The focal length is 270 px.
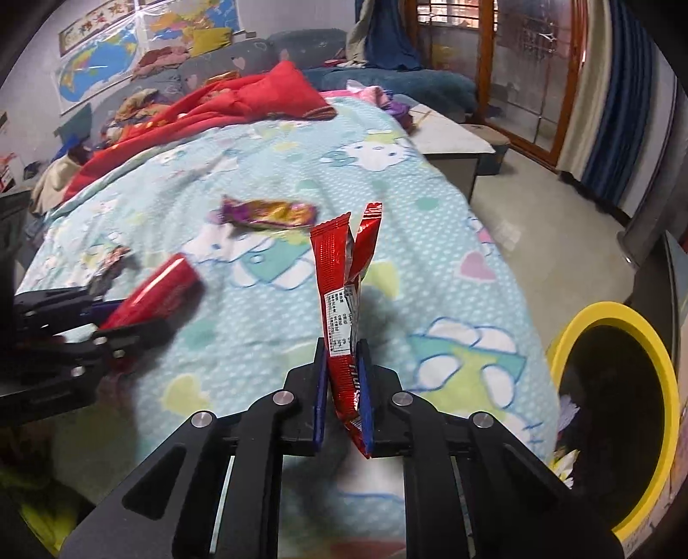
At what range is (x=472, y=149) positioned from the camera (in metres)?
0.607

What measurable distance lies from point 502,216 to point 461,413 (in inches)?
48.70

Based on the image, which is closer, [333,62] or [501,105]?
[501,105]

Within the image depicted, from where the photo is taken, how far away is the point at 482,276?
153 millimetres

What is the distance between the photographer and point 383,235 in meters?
0.179

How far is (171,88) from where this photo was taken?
4.669 feet

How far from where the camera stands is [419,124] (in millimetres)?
710

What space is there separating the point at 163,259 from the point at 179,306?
6.5 cm

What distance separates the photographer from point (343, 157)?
0.265 metres

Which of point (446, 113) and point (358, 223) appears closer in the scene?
point (358, 223)

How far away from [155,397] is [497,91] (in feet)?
8.562

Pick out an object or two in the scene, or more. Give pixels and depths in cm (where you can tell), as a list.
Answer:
- yellow-rimmed bin (645, 327)
- red sachet wrapper (346, 301): 10.3 cm

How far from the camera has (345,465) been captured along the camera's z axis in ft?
0.299

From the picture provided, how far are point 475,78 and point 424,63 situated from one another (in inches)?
21.43

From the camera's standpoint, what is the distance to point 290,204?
0.199 meters

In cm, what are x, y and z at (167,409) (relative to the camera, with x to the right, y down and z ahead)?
(-9.1, 6.7, 10.5)

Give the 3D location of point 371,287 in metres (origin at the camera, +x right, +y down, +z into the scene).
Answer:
(0.017, 0.003, 0.152)

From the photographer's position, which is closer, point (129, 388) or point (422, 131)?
point (129, 388)
